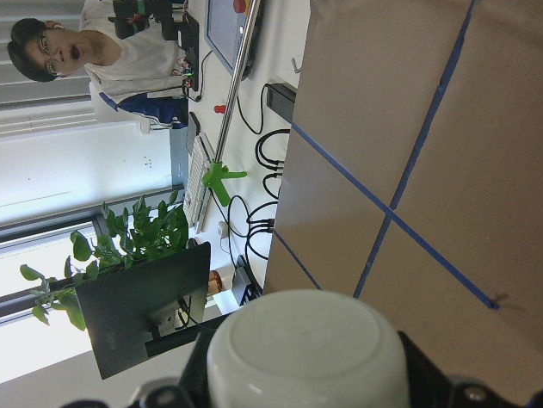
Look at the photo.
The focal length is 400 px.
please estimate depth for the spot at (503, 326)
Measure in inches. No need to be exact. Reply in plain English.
It's about 16 inches away.
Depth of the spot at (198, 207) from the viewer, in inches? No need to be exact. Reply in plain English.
I'd say 54 inches.
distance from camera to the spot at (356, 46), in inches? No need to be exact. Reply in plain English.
Roughly 19 inches from the viewpoint.
